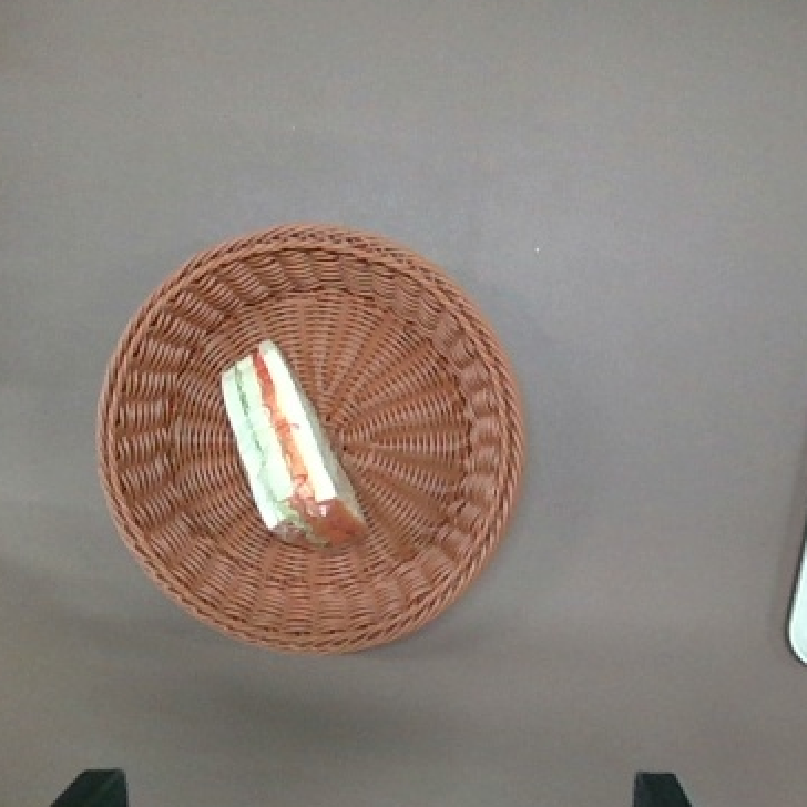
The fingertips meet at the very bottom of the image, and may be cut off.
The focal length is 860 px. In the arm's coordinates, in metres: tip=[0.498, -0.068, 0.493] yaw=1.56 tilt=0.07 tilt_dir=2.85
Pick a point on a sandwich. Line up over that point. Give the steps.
Sandwich: at (293, 442)
Going straight down, the gripper lands at: (419, 517)
Gap right in the image ≈ -0.078 m
Gap up in the image ≈ 0.059 m
Image right, in the arm's axes = (cos(yaw), sin(yaw)) = (cos(1.56), sin(1.56)) = (0.011, 1.000)
Image up, in the arm's axes = (-sin(yaw), cos(yaw)) = (-1.000, 0.011)
Move = gap right · image right + gap up · image up = -0.078 · (0.011, 1.000) + 0.059 · (-1.000, 0.011) = (-0.060, -0.077) m
Goal = tip + move = (0.498, -0.068) + (-0.060, -0.077) = (0.438, -0.145) m
Distance to move = √((-0.060)² + (-0.077)²) = 0.098 m
Lined up before moving (within 0.02 m)? 0.098 ≥ 0.02, so no
